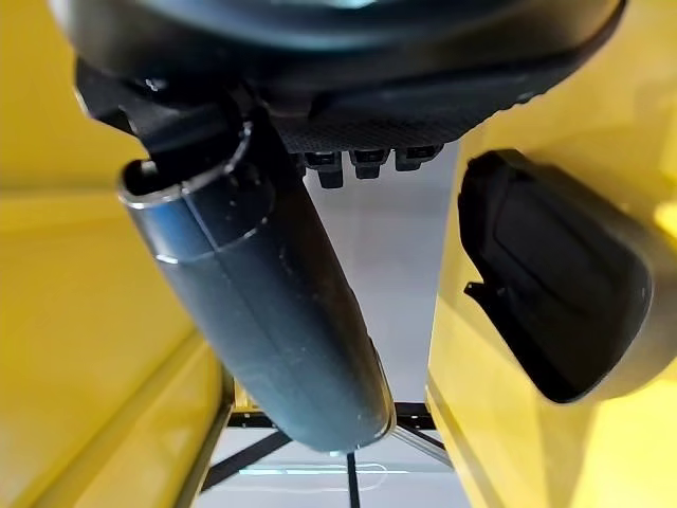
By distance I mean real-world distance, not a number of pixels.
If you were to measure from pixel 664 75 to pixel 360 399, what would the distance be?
25.7 centimetres

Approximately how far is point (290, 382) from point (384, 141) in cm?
6.3

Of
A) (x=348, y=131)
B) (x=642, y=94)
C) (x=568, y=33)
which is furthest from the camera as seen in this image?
(x=642, y=94)

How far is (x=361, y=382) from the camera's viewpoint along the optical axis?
8.4 centimetres

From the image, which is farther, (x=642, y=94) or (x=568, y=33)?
(x=642, y=94)

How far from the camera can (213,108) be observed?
0.169ft

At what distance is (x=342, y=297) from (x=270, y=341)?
0.02 m

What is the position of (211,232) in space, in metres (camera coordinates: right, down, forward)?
(-0.022, -0.005, 0.056)

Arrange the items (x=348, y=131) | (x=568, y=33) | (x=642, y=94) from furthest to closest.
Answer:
(x=642, y=94)
(x=348, y=131)
(x=568, y=33)

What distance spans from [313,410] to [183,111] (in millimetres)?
71

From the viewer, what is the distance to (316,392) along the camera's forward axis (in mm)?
79

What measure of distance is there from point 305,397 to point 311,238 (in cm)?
4.0

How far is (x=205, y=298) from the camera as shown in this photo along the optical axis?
6.4 cm

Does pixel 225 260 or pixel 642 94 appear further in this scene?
pixel 642 94

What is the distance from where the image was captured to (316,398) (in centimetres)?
8.0

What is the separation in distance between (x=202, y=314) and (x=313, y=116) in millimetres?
47

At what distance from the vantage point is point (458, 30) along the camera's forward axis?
1.71 inches

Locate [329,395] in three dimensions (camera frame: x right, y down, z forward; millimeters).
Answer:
(-2, 33, 80)

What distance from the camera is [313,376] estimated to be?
76 millimetres

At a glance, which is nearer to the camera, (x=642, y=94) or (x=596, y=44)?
(x=596, y=44)

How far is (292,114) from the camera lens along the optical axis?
0.06 m

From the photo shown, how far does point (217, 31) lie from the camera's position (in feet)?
0.15

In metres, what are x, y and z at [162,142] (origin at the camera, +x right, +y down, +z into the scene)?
(-0.029, -0.020, 0.054)
